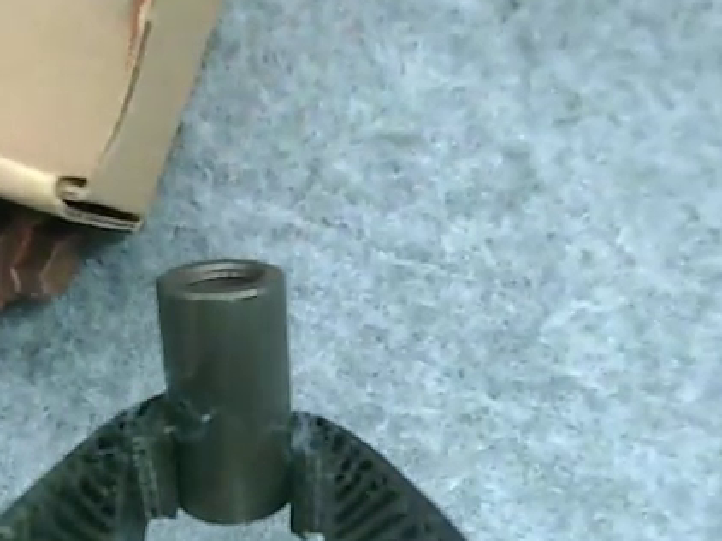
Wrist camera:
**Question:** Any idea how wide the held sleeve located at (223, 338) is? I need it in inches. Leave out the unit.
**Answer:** 0.6

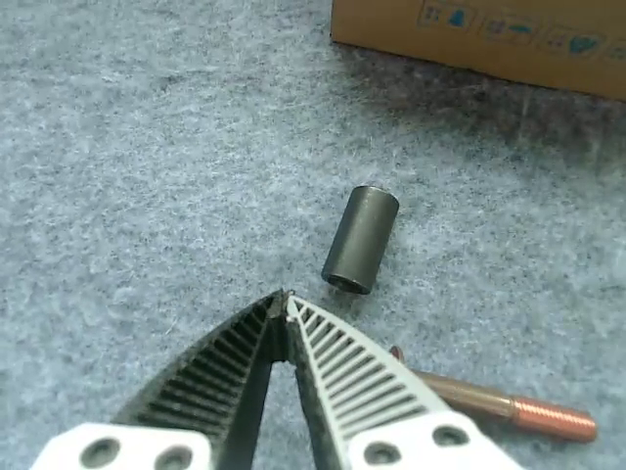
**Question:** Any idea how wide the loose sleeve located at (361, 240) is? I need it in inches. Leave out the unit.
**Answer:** 0.7

